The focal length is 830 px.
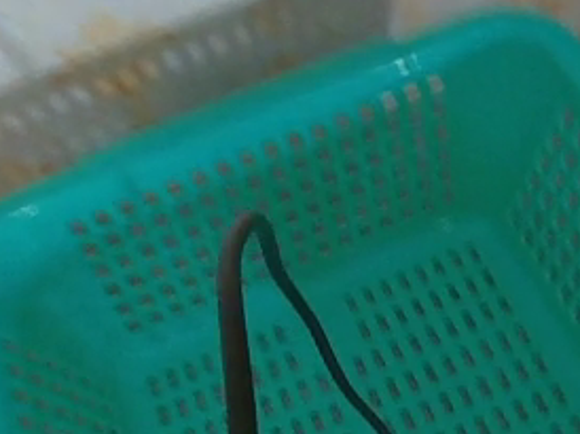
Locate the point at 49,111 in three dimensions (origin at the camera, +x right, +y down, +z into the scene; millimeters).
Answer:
(-110, -49, 375)

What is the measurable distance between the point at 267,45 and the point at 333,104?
74 mm

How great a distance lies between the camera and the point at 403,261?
398 millimetres

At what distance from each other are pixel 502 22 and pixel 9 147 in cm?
22.7

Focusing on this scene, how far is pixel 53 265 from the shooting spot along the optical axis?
0.333m

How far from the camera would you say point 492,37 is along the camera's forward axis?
331 mm

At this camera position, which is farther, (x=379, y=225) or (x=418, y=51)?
(x=379, y=225)

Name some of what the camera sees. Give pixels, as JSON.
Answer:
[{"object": "black cable", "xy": [238, 341]}]

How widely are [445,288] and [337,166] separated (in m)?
0.082

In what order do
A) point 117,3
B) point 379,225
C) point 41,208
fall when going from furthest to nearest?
1. point 379,225
2. point 117,3
3. point 41,208

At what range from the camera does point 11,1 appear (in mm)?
322

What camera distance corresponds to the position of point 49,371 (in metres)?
0.325

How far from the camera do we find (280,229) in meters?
0.370

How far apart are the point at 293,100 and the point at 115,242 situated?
0.094m

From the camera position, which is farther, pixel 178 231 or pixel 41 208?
pixel 178 231

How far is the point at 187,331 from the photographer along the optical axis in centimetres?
38.8

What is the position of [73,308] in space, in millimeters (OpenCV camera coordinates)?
(-92, 39, 349)

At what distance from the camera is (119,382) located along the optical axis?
0.375 m
